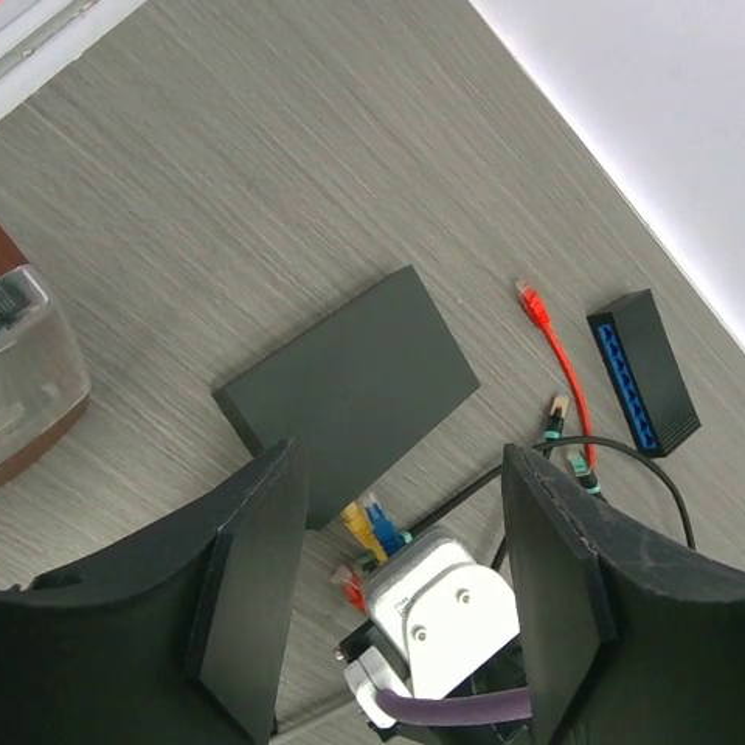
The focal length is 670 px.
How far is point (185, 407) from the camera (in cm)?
38.1
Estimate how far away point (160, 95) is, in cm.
39.9
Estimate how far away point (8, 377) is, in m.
0.20
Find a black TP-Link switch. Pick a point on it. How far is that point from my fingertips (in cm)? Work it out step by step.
Where the fingertips would meet: at (400, 456), depth ≈ 14.9 cm
Black TP-Link switch: at (626, 326), depth ≈ 58.2 cm
Ahead = object depth − fingertip depth = 58.2 − 14.9 = 43.3 cm
Right of the fingertips ≈ 18.7 cm
Down from the fingertips ≈ -5.9 cm
Distance = √(ahead² + right² + down²) = √(43.3² + 18.7² + (-5.9)²) = 47.5 cm
